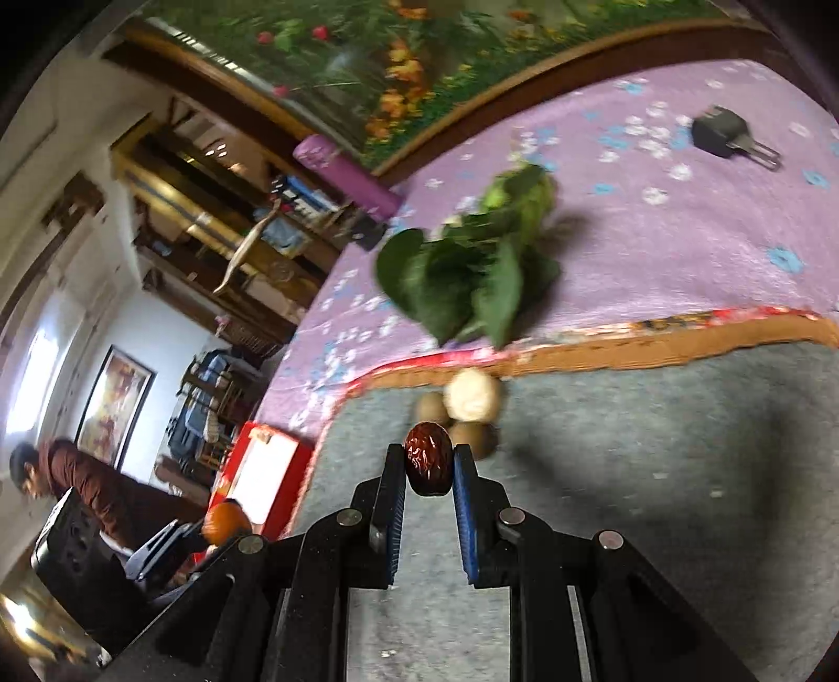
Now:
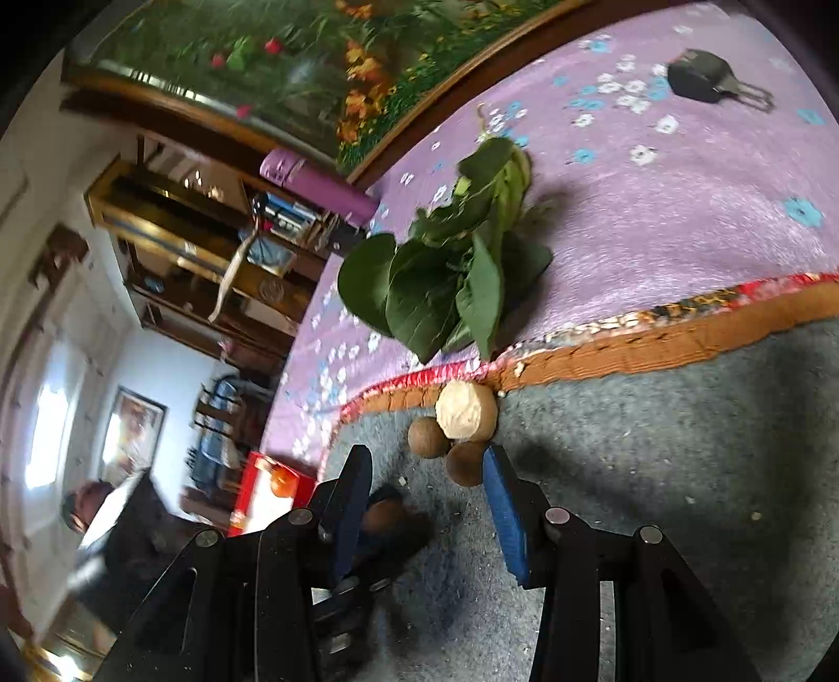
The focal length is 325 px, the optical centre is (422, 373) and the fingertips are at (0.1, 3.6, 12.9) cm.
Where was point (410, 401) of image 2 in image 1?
[420, 380]
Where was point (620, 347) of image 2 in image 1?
[610, 348]
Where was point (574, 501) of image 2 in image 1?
[560, 472]
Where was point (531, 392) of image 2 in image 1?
[531, 379]
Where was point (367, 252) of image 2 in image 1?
[402, 244]
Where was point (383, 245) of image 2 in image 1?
[416, 240]
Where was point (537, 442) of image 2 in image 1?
[533, 420]
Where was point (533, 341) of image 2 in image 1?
[536, 337]
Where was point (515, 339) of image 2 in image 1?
[521, 335]
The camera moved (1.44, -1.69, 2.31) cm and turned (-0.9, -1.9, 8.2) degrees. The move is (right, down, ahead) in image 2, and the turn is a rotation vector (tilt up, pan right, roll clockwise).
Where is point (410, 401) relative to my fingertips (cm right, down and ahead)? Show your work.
Match in image 1: (420, 380)
Lens distortion: small
With the camera's turn undone = (420, 380) rotated by (0.9, 1.9, -8.2) degrees = (431, 374)
Shift in y = 374 − 401 = -27 px
Pixels from centre = 374 − 373 = 1 px
Depth = (focal length × move down − pixels from centre × move ahead) / shift = (325 × (-1.69) − 1 × 2.31) / (-27) = (-549.25 − 2.31) / (-27) = -551.56 / (-27) = 20.4 cm
Right of the camera = (x − centre x) × depth / focal length = (410 − 422) × 20.4 / 325 = -0.8 cm
Down from the camera = (y − centre y) × depth / focal length = (401 − 373) × 20.4 / 325 = 1.8 cm
From the fingertips = (right, down, depth) − fingertips = (-0.8, 1.8, 20.4) − (0.1, 3.6, 12.9) = (-0.9, -1.8, 7.5) cm
Is that point where the fingertips would close? no
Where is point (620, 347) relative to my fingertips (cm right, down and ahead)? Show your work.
Match in image 1: (610, 348)
Lens distortion: too large to triangulate
Depth by eye ≈ 11.1 cm
Right of the camera ≈ 7.8 cm
Down from the camera ≈ -1.0 cm
From the fingertips = (right, down, depth) − fingertips = (7.8, -1.0, 11.1) − (0.1, 3.6, 12.9) = (7.7, -4.6, -1.8) cm
Is that point where the fingertips would close? no
